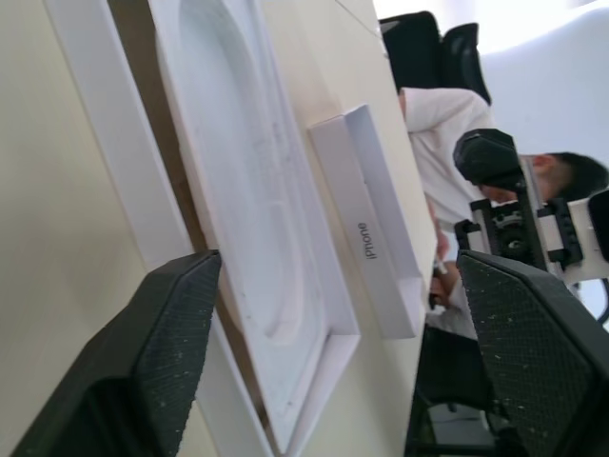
Input: For my depth test, please say which of the spot at pixel (95, 155) and the lid at (375, 229) is the farther object.
Output: The lid at (375, 229).
Input: The spot at pixel (14, 253) and the spot at pixel (543, 240): which is further from the camera?
Output: The spot at pixel (543, 240).
Input: Estimate depth: the spot at pixel (161, 253). Measure in mm.
Output: 113 mm.
